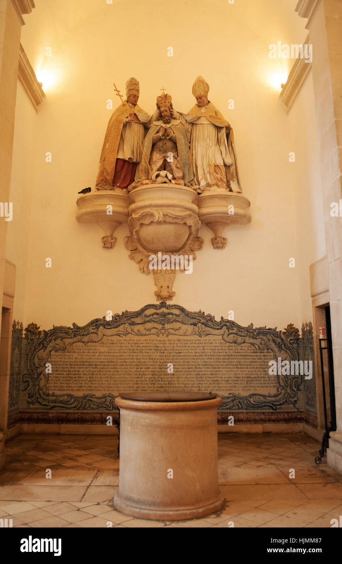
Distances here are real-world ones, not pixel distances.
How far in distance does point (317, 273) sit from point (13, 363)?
4360mm

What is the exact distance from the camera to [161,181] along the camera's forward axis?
646 centimetres

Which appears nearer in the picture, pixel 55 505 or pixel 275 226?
pixel 55 505

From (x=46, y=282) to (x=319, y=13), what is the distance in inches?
198

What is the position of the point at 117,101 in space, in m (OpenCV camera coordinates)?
(-0.88, -3.00, 7.43)

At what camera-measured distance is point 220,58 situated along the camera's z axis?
7672 mm

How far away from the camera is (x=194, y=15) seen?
7812mm

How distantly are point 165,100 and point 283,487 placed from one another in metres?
5.52

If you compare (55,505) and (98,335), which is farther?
(98,335)

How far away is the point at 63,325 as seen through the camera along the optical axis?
6.71 meters

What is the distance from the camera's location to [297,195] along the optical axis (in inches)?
277

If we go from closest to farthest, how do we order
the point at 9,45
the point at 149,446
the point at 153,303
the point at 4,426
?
1. the point at 149,446
2. the point at 9,45
3. the point at 4,426
4. the point at 153,303

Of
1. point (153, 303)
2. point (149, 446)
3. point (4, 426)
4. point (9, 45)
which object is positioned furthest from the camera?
point (153, 303)

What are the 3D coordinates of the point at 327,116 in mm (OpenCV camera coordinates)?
(1682, -1785, 4812)

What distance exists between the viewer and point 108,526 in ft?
9.82

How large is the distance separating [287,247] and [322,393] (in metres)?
2.33

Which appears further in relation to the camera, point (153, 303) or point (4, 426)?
point (153, 303)

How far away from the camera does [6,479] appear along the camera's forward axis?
4129 mm

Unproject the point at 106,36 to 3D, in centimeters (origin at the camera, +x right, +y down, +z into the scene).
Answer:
(-111, -422, 767)

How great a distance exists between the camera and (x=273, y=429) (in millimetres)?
6469

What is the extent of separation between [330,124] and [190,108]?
3.30m

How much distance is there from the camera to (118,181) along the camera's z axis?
22.6ft
